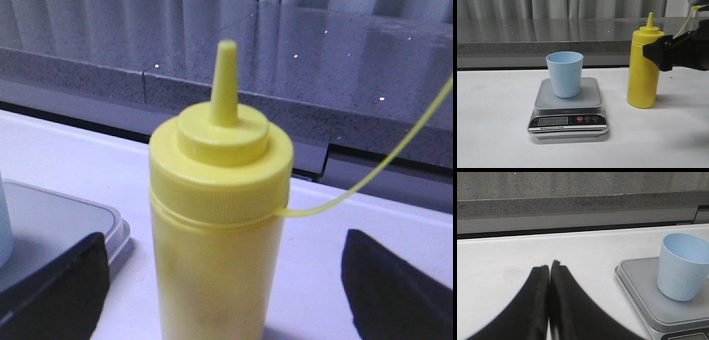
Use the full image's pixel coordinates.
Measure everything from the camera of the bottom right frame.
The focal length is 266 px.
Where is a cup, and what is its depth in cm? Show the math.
Location: (687, 273)
Opposite edges: (679, 300), (693, 235)
Size in the image = √((693 − 679)² + (300 − 235)²) = 66 px
True size ≈ 10.0 cm
Distance from the camera = focal length × true size ÷ size in the image = 266 × 10.0 ÷ 66 = 40.3 cm
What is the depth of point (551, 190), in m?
0.604
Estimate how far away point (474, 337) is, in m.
0.066
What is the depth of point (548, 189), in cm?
61.0
